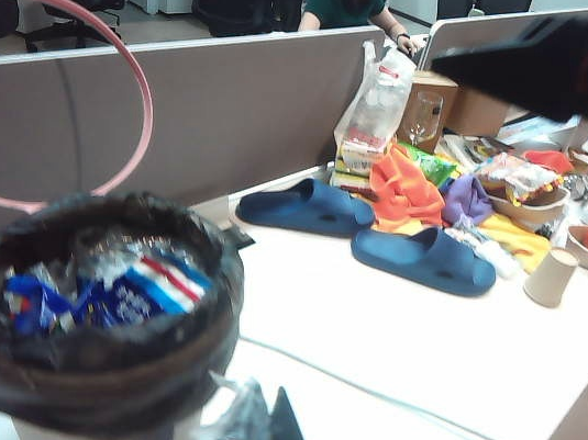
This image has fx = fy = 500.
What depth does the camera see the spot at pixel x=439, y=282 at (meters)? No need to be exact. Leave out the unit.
0.92
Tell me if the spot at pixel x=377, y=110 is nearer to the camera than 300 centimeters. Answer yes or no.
yes
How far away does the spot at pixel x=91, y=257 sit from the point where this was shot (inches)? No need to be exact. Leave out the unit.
21
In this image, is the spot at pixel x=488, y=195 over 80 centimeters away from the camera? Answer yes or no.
yes
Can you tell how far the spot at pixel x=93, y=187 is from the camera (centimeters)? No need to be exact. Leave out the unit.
79
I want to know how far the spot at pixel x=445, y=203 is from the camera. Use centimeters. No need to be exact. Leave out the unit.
109
